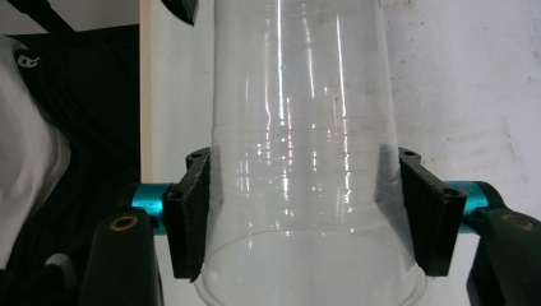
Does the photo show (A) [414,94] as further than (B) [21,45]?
No

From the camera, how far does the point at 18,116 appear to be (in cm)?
32.2

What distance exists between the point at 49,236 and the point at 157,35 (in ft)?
0.889

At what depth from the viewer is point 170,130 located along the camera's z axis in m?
0.213

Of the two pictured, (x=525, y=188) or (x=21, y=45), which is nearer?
(x=525, y=188)

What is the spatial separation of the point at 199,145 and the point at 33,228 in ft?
0.865

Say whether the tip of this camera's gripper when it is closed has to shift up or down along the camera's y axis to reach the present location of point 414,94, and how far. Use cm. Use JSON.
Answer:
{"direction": "up", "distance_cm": 4.9}

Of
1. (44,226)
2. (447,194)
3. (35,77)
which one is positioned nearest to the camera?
(447,194)

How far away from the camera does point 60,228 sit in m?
0.325

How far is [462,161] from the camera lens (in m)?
0.195

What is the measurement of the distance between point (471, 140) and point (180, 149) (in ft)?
0.697

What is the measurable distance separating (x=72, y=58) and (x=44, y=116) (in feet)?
0.305

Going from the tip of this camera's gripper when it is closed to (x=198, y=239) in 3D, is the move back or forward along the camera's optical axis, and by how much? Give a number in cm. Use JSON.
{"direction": "back", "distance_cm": 2.5}

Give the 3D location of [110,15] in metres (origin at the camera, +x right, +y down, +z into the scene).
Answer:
(-0.565, -0.484, 0.973)

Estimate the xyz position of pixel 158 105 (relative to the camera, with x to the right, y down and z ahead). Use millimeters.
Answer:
(-87, -37, 217)

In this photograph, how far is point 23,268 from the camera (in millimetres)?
307

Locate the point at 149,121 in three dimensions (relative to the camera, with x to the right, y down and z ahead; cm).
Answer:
(-9.4, -2.4, 21.5)

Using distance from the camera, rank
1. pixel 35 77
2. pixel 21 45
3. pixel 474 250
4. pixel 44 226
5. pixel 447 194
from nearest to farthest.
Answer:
pixel 447 194 → pixel 474 250 → pixel 44 226 → pixel 35 77 → pixel 21 45

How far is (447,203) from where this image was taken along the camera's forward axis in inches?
2.85

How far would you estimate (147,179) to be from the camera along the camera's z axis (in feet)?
0.685

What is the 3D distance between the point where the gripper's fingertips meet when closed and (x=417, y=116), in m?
0.138

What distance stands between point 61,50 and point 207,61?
0.312 metres

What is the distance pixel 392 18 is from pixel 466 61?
0.064 metres

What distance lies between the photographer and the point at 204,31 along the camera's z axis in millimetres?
224

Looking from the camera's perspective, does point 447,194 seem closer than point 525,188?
Yes

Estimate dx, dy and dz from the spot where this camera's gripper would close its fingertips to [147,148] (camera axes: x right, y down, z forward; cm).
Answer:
(-10.3, -1.0, 10.0)

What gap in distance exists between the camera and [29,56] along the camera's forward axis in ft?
1.271
